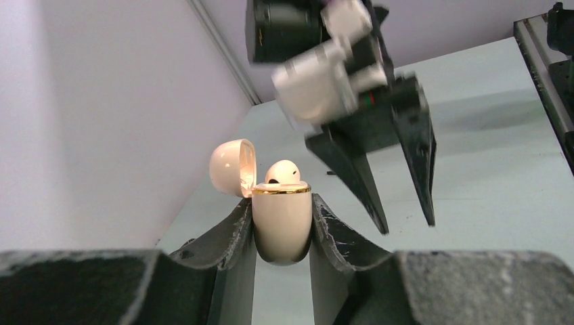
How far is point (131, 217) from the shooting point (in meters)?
0.614

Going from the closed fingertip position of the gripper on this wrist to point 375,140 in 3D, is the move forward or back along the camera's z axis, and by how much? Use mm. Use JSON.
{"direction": "forward", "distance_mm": 99}

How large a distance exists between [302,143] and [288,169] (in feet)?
1.793

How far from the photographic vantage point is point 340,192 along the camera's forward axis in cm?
50.2

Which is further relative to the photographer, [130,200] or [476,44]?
[476,44]

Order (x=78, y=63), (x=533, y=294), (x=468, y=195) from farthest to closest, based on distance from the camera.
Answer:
(x=78, y=63), (x=468, y=195), (x=533, y=294)

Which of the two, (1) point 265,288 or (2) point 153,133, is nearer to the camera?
(1) point 265,288

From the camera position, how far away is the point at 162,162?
0.691 m

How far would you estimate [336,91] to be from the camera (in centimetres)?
17.2

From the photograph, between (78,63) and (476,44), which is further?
(476,44)

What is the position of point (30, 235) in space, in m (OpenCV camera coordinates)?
(-0.427, 0.120, 0.477)

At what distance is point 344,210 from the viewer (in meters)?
0.469

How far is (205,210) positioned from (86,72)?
36.7cm

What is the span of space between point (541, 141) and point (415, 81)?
0.339 m

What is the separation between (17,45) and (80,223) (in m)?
0.324

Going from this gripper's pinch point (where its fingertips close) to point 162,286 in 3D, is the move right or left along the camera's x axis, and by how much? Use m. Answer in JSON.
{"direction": "left", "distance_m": 0.016}

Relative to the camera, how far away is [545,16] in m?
0.598

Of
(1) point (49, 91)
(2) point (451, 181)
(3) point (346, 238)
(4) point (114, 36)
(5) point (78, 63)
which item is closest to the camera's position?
(3) point (346, 238)

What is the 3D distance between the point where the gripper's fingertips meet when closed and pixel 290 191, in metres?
0.049

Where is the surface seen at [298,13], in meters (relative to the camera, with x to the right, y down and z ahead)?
(0.008, -0.117, 0.229)

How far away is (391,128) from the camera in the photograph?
0.231m

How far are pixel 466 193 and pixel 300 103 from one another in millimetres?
330

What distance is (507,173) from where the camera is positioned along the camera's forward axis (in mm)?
387

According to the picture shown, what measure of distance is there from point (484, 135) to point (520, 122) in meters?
0.050

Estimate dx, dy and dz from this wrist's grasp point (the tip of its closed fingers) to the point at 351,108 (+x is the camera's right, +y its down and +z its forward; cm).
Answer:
(4.4, -5.6, 4.8)

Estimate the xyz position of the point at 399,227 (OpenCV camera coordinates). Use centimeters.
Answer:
(15.2, 9.0, 40.2)

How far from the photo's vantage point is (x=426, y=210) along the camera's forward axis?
0.238 m
